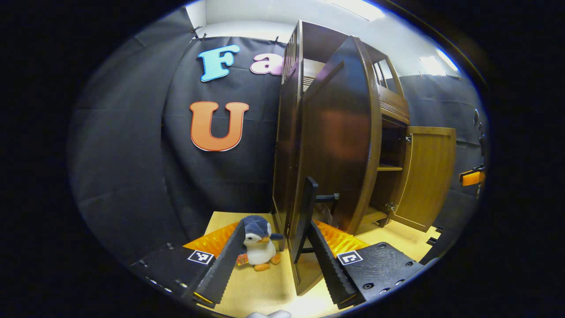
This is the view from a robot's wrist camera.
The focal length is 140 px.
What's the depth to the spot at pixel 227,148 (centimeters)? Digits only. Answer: 67.6
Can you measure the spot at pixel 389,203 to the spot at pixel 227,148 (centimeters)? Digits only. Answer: 87.1
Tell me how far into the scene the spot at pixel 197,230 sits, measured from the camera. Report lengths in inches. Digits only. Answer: 26.7
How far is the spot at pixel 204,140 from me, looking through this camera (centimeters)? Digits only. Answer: 62.7
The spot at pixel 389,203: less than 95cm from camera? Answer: yep
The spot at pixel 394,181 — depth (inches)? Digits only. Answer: 19.6
